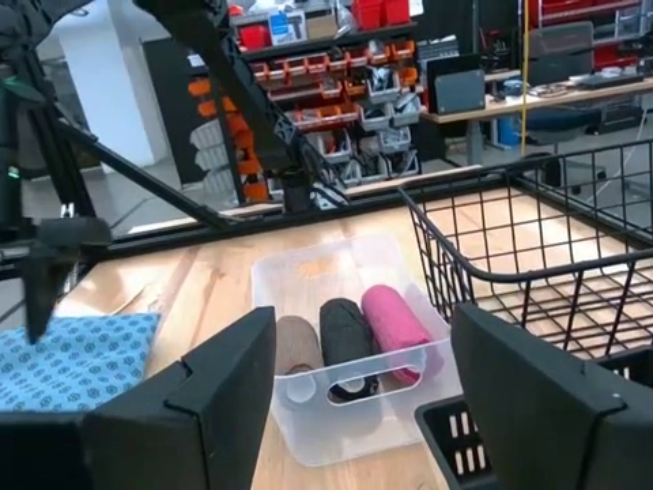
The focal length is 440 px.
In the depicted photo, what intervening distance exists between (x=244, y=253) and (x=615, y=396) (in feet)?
2.17

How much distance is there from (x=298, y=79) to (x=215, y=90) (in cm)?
52.0

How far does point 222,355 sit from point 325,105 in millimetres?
2455

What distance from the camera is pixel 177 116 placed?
352.4cm

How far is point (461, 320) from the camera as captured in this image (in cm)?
10.0

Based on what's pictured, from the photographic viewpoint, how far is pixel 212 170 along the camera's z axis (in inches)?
111.62

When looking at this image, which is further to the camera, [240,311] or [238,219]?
[238,219]

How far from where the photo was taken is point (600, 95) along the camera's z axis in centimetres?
226.1

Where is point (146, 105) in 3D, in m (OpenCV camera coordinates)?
(-1.709, -1.319, 4.121)

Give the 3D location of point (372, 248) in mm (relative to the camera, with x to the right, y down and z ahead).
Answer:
(58, 4, 571)

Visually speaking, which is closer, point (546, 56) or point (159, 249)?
point (159, 249)

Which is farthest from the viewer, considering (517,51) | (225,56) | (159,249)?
(517,51)

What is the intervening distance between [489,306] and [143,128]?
170.72 inches

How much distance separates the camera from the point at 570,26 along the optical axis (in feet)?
9.56

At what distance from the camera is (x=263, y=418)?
0.09m

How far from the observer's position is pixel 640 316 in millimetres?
384

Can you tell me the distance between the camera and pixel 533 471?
0.236 ft

